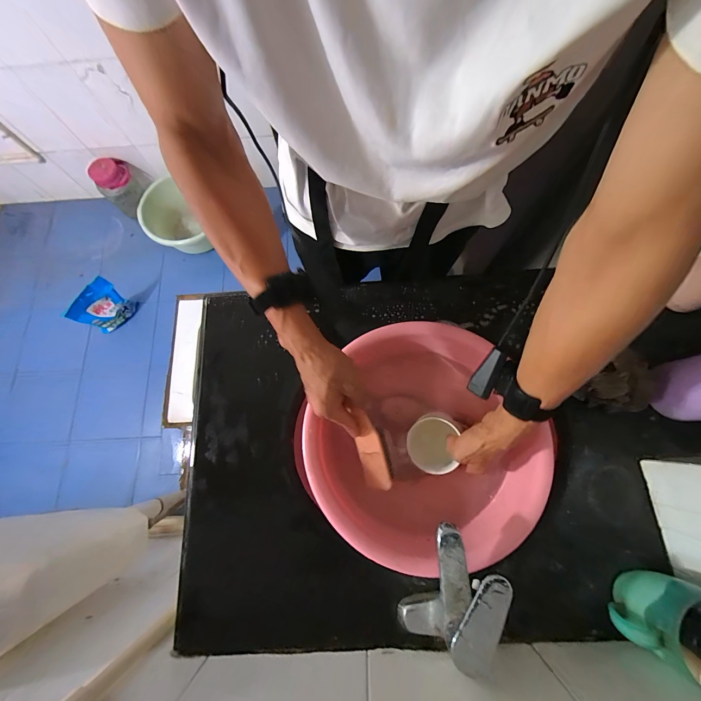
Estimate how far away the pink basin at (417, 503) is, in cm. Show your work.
Edges: (293, 446), (556, 446)
Physical size ≈ 42.1 cm
Size in pixels = 556 − 293 = 263 px
Focal length ≈ 300 px
Distance from the camera = focal length × physical size ÷ size in pixels = 300 × 42.1 ÷ 263 = 48.0 cm
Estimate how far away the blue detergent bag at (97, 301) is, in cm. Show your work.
Edges: (80, 292), (124, 324)
Physical size ≈ 22.5 cm
Size in pixels = √((124 − 80)² + (324 − 292)²) = 54 px
Distance from the camera = focal length × physical size ÷ size in pixels = 300 × 22.5 ÷ 54 = 125.0 cm
